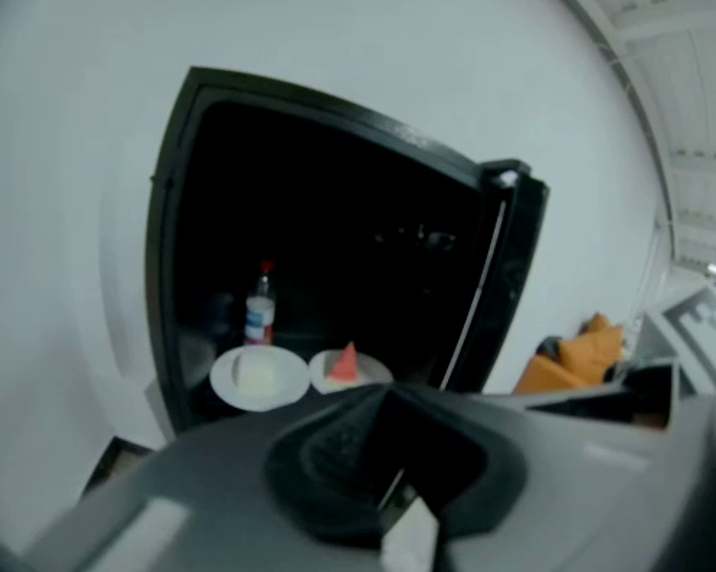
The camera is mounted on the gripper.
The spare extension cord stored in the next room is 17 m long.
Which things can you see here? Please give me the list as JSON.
["dark open cabinet", "bottle with a red cap", "white plate with a pale item", "white plate with a red wedge-shaped item", "orange-brown seat or cushions", "white wall", "robot gripper"]
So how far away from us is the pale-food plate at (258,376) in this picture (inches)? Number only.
11.8
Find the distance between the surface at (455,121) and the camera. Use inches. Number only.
19.9
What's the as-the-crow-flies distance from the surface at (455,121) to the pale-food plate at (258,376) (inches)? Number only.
30.9
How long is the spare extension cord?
17 m long
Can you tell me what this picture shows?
A robot's gripper faces an open dark cabinet set against a white wall, with a bottle and two white plates of food inside.
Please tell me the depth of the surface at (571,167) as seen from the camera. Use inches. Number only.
24.9
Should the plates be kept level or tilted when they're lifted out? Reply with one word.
Level
